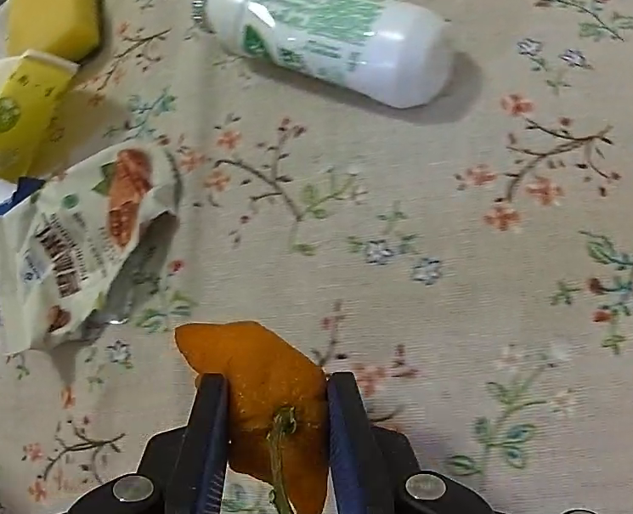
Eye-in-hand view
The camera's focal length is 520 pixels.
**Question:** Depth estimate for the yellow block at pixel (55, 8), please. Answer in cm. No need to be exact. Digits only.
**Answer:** 25

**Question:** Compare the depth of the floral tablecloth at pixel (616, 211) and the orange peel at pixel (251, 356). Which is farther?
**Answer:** floral tablecloth

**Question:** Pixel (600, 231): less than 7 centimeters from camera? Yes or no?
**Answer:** no

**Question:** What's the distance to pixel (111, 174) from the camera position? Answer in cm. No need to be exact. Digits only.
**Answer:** 21

